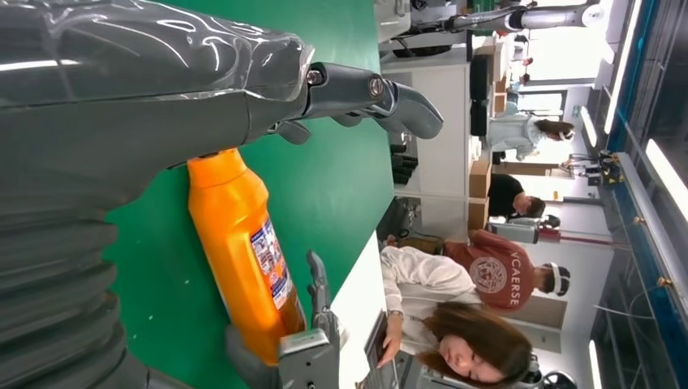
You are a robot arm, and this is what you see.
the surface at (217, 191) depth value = 32.7 centimetres
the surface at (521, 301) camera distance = 207.1 centimetres
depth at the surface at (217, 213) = 32.9 centimetres
